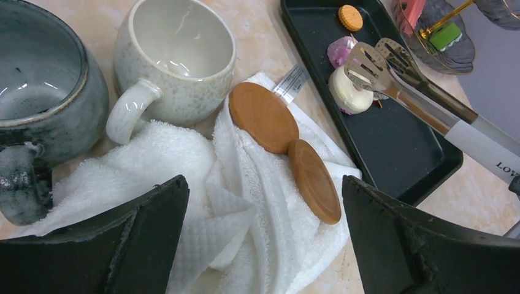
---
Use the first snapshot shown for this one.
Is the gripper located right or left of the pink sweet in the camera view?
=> left
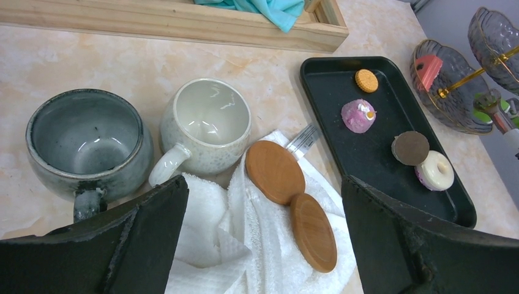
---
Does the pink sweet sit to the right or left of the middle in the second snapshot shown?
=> right
